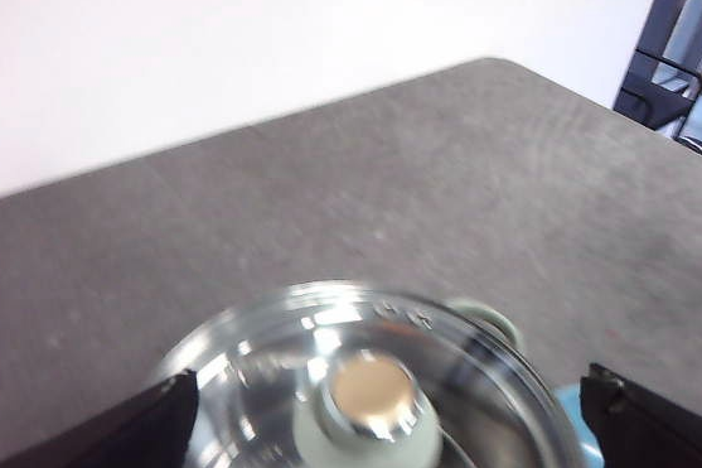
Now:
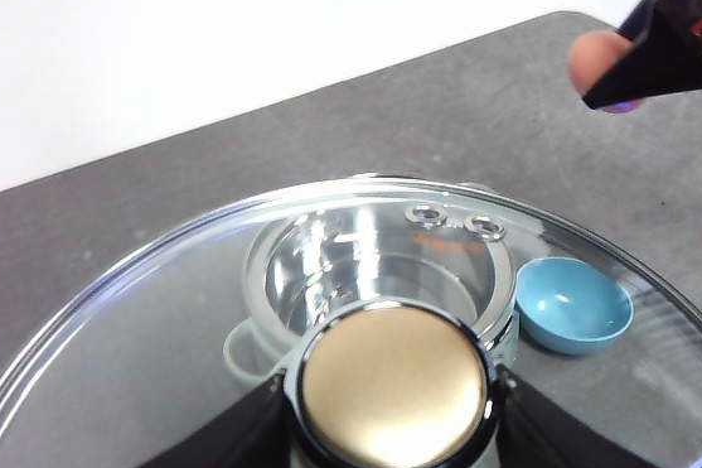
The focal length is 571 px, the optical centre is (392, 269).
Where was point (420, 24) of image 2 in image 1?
[341, 62]
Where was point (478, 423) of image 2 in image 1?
moved
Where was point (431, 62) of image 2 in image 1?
[355, 108]
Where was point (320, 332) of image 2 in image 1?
moved
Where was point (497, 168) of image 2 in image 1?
[456, 250]
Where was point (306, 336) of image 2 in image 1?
moved
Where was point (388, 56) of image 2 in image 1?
[302, 97]
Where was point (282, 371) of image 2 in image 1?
moved
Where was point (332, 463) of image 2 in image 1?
moved
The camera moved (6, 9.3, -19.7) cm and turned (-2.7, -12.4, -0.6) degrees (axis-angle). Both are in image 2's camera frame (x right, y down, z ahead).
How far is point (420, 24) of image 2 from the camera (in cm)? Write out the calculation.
In image 1: (341, 62)
Lens distortion: small
With the camera's turn undone = (341, 62) rotated by (2.7, 12.4, 0.6) degrees = (468, 30)
Disparity in x = 468 - 420 = 48 px
Pixels from centre = 468 - 392 = 76 px
Depth = (focal length * move right - pixels from centre * move ahead) / disparity = (571 * 6 - 76 * (-19.7)) / 48 = (3426 - (-1497.2)) / 48 = 4923.2 / 48 = 102.6 cm
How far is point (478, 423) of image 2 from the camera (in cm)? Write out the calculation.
In image 1: it moved, so can't triangulate
Depth ~ 10.4 cm
